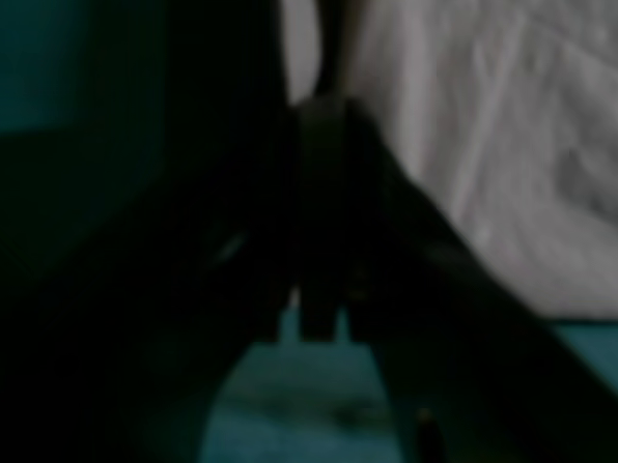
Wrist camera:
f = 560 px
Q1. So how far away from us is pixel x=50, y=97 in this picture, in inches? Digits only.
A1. 4.0

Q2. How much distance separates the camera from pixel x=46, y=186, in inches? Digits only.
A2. 4.1

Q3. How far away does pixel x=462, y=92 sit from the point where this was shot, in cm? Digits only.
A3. 14.0

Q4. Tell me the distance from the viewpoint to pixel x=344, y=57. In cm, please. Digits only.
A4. 12.7

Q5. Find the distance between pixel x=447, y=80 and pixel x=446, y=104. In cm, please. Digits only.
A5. 0.6

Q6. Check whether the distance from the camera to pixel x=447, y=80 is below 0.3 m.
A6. Yes

